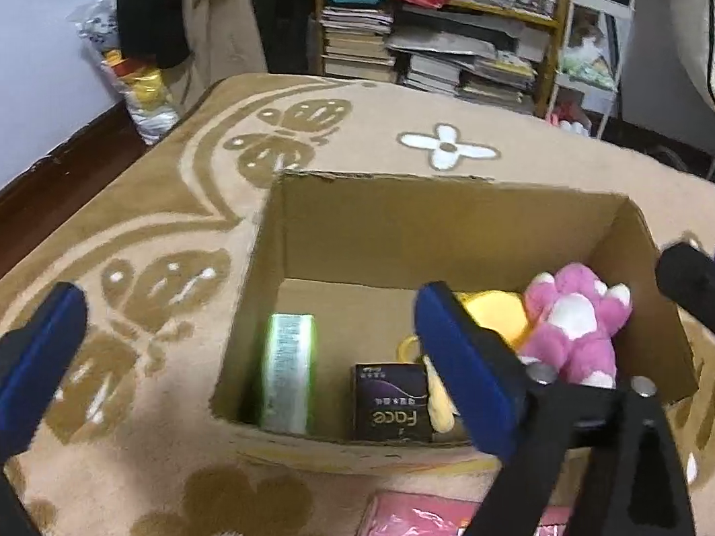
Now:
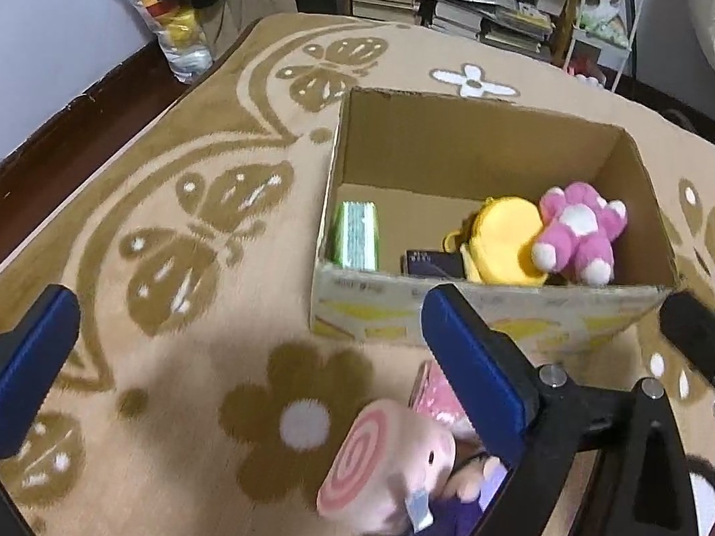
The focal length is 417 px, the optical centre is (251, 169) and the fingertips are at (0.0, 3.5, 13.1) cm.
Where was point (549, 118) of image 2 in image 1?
[535, 193]
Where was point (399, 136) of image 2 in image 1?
[347, 223]
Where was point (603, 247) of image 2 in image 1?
[603, 353]
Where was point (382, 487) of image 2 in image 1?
out of view
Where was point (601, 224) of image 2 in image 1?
[601, 319]
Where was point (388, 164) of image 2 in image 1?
[337, 255]
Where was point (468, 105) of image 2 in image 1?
[433, 185]
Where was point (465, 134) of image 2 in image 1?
[430, 217]
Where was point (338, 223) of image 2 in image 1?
[265, 341]
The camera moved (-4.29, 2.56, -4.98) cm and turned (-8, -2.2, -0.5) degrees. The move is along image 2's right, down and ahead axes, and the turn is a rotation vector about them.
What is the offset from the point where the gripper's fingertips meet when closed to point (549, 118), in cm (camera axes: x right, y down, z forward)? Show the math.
Same point in image 1: (535, 193)
Lens distortion: too large to triangulate
Depth ≈ 24.7 cm
Right of the camera ≈ 22.0 cm
Down from the camera ≈ -3.8 cm
Offset = (right, down, depth) - fingertips = (22.0, -3.8, 24.7) - (0.0, 3.5, 13.1) = (22.0, -7.3, 11.6) cm
Between the fingers? no
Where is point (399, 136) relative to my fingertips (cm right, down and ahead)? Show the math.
Same point in image 1: (347, 223)
Lens distortion: too large to triangulate
Depth ≈ 30.1 cm
Right of the camera ≈ 11.2 cm
Down from the camera ≈ -2.5 cm
Offset = (right, down, depth) - fingertips = (11.2, -2.5, 30.1) - (0.0, 3.5, 13.1) = (11.2, -6.0, 17.0) cm
Between the fingers? no
